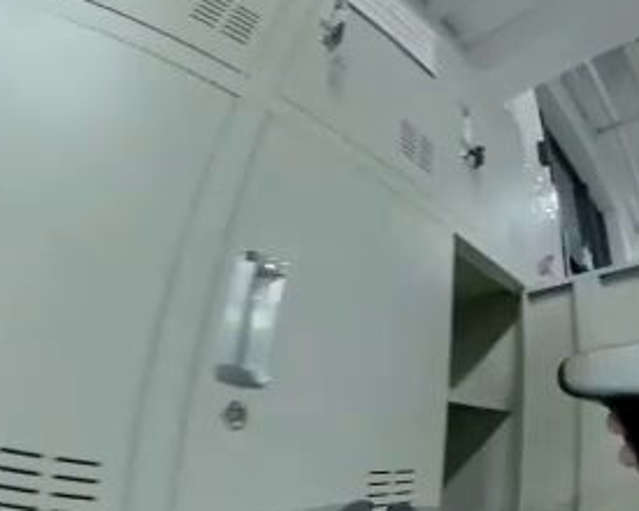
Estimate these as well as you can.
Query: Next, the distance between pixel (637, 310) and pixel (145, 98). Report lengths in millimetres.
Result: Taking depth into account, pixel (637, 310) and pixel (145, 98) are 669 millimetres apart.
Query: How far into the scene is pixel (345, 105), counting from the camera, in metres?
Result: Pixel (345, 105) has a depth from the camera of 0.43 metres.
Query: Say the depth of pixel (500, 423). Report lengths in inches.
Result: Pixel (500, 423) is at a depth of 22 inches.
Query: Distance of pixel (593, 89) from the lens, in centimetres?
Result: From where the picture was taken, pixel (593, 89) is about 347 centimetres away.
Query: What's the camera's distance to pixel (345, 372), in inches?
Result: Pixel (345, 372) sits 12 inches from the camera.
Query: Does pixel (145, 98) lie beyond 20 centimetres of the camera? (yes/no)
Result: yes
